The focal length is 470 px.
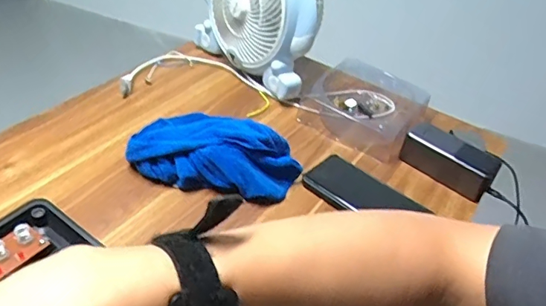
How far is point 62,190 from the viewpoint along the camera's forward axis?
60.2cm

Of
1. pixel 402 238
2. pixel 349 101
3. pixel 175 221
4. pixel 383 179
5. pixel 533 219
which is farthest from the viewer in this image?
pixel 533 219

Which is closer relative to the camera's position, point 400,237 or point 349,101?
point 400,237

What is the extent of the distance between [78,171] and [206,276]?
466 millimetres

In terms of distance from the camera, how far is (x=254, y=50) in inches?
32.21

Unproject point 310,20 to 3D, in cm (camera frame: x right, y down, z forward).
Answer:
(5.9, -20.9, 74.2)

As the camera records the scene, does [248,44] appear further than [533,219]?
No

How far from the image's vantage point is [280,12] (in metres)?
0.763

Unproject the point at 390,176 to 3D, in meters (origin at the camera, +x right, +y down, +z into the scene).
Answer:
(0.175, 0.035, 0.706)

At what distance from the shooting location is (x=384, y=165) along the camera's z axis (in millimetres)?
710

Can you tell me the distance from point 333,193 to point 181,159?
0.666 feet

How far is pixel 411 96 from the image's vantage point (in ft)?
2.778

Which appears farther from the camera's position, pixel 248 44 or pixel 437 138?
pixel 248 44

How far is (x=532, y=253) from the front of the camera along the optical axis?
0.280m

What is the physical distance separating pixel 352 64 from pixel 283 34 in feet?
0.535

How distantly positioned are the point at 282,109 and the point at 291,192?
0.200m

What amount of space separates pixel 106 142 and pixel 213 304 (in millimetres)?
516

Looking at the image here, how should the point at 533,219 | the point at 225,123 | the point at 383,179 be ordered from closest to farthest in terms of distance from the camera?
the point at 225,123, the point at 383,179, the point at 533,219

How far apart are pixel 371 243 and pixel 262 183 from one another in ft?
1.103

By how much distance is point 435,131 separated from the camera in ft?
2.252

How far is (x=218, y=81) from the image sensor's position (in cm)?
83.2

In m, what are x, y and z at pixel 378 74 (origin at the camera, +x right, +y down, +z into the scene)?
(0.189, -0.141, 0.844)

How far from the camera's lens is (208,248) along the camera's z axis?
0.818ft
